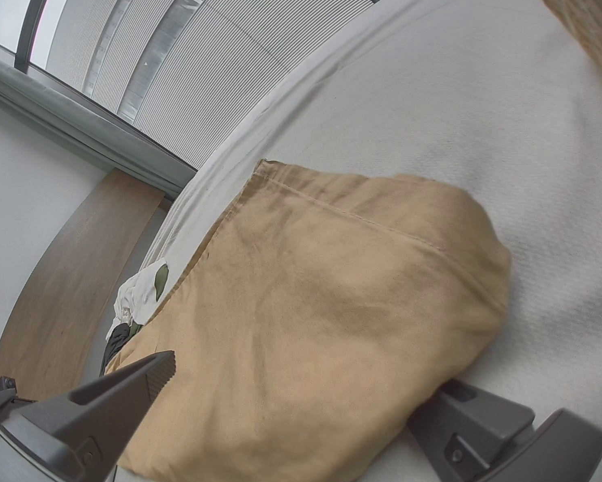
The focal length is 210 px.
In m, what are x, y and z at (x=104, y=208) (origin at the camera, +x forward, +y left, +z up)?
(0.832, 1.059, 0.188)

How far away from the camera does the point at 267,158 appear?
264 mm

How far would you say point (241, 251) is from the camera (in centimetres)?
18.1

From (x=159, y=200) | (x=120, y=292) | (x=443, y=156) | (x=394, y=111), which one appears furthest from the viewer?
(x=159, y=200)

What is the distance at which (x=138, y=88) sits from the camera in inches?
31.07

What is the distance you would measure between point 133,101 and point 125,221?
2.337 feet

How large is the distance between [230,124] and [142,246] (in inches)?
33.16

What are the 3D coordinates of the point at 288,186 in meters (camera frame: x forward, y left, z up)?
(0.175, 0.010, 0.046)

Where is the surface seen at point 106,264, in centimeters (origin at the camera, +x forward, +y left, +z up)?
(74.0, 92.7, -10.8)

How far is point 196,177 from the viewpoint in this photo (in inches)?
38.15

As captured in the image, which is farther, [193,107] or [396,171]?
[193,107]

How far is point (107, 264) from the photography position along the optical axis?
74.4cm

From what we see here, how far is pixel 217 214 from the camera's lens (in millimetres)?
303

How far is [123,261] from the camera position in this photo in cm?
81.5

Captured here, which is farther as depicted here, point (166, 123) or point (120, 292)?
point (166, 123)

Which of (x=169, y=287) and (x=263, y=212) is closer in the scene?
(x=263, y=212)

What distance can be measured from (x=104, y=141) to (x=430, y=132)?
4.747ft

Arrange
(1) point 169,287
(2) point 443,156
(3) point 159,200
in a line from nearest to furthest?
(2) point 443,156, (1) point 169,287, (3) point 159,200

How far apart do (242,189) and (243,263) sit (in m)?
0.12

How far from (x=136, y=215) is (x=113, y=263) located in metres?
0.33

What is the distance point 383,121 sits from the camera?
137 mm

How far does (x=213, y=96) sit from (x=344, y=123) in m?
1.09

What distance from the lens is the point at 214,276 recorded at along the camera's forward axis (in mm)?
195
